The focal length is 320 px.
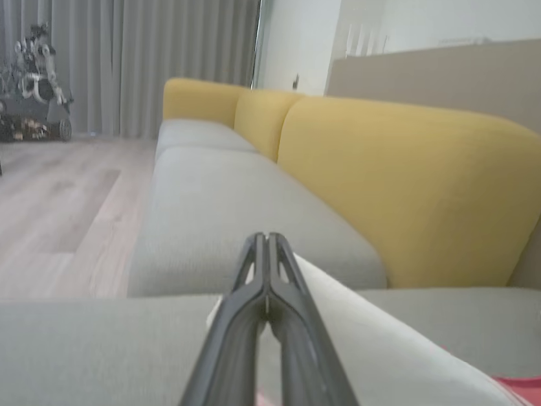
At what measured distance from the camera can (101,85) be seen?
324.5 cm

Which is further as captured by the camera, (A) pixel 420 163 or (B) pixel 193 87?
(B) pixel 193 87

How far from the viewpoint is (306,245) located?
0.71 metres

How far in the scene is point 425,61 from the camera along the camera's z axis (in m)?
1.17

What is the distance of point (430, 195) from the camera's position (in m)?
0.70

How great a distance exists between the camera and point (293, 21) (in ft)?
8.07

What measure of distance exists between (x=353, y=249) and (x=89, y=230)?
1.15m

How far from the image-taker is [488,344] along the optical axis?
1.371 ft

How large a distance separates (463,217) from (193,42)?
135.04 inches

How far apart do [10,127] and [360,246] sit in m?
3.05

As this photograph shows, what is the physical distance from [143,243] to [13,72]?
10.226 feet

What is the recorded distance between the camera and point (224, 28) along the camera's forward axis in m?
3.41

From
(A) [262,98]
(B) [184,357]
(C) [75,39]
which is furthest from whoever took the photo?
(C) [75,39]

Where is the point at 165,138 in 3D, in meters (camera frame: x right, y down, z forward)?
(-0.598, -0.366, 1.812)

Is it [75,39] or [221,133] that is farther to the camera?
[75,39]

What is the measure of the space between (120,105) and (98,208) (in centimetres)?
220.9

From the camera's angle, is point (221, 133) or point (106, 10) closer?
point (221, 133)

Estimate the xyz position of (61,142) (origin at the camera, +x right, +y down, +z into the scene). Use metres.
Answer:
(-1.859, -0.538, 2.769)

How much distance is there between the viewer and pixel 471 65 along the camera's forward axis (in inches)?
38.47

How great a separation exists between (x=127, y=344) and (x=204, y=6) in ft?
12.16

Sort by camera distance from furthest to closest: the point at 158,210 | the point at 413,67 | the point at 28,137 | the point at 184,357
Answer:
the point at 28,137 → the point at 413,67 → the point at 158,210 → the point at 184,357

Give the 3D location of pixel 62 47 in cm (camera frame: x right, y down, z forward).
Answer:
(-203.1, -152.1, 303.8)

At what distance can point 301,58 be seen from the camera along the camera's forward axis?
7.431 feet
